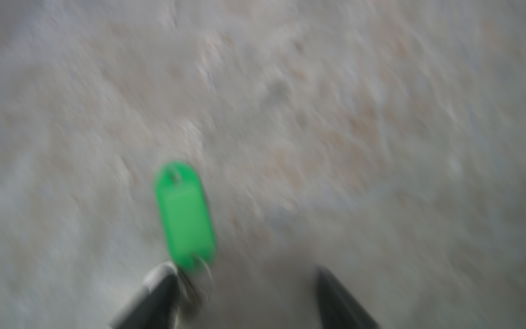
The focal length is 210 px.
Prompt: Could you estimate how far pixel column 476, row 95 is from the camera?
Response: 11.8 cm.

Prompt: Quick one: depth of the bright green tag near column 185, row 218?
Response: 9.8 cm.

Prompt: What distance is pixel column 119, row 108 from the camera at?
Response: 10.9 cm.

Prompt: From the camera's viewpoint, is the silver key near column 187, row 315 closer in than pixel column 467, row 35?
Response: Yes.

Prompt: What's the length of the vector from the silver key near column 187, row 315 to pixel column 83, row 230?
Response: 6.7 cm.

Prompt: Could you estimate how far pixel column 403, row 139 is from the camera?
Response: 11.3 cm.

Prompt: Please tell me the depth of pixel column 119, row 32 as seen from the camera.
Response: 11.6 cm.

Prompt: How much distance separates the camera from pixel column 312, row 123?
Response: 11.3 cm.

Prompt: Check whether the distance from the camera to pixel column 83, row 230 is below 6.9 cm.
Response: No.

